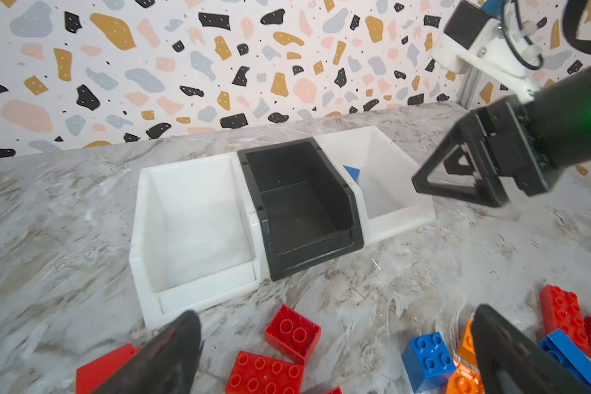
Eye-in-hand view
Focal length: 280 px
Operator: If the camera rolled a full turn around its lens axis, which side of the image would the studded blue lego near <426, 356> be on, left or right?
Robot: right
Operator: Which direction, right or left, do you sweep the studded blue lego near <426, 356> to get it farther from the gripper, as the camera sees it?
Robot: right
Operator: Moving sideways, through which edge could the white bin near <197, 246> leave the frame only after the longer trip: left or right?
Robot: right
